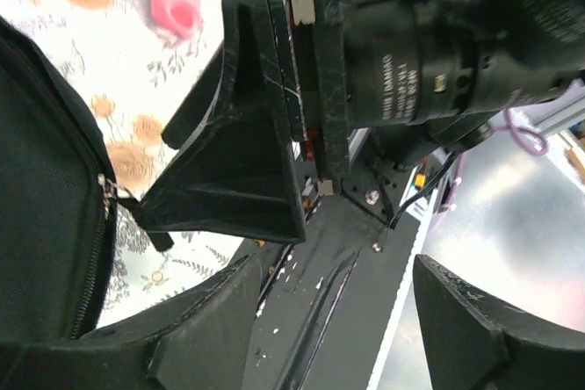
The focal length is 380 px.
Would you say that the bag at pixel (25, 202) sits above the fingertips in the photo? yes
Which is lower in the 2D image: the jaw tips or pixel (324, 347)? pixel (324, 347)
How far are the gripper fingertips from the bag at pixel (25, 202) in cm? 14.0
